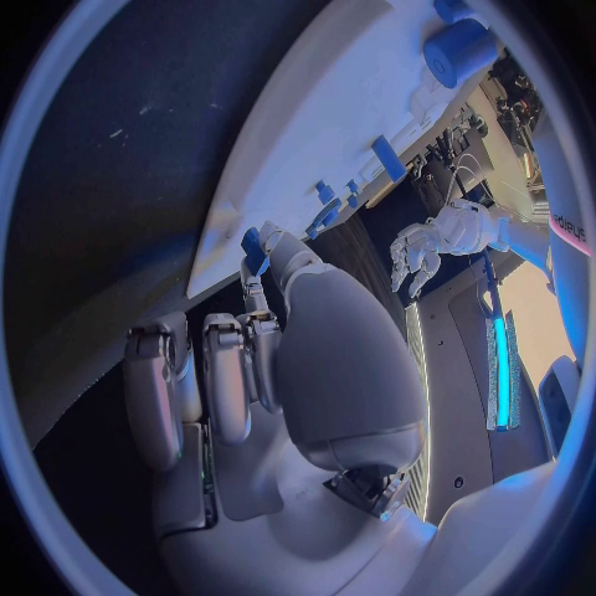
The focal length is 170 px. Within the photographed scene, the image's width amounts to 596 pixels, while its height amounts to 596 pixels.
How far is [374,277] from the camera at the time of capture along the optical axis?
5.647 ft

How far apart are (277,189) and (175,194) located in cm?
5.7

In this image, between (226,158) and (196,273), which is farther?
(196,273)

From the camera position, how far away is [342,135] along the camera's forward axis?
8.4cm

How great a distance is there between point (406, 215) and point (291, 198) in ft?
8.86

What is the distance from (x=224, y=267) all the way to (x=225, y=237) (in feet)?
0.18

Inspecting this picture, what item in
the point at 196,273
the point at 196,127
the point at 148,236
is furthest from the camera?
the point at 196,273

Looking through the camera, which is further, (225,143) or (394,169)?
(394,169)

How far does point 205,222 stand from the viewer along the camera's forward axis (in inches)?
3.96

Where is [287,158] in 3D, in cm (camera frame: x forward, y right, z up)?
(7.3, -0.3, 5.6)

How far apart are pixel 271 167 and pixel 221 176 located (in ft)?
0.10

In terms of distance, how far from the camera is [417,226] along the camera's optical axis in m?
0.32

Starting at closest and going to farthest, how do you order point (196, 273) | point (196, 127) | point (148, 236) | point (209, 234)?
point (196, 127) < point (148, 236) < point (209, 234) < point (196, 273)

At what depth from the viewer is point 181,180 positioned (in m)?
0.06

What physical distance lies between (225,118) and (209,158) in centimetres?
1.8

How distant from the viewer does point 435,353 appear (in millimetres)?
1400

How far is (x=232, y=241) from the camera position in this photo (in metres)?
0.14

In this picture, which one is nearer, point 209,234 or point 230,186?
point 230,186

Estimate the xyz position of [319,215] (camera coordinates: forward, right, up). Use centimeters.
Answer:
(27.6, 4.6, 11.4)

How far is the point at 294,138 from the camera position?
63 millimetres

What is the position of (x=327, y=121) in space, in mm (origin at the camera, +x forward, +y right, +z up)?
(64, 17, 69)

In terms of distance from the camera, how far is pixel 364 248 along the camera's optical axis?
1.86 metres

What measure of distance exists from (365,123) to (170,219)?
0.432 ft
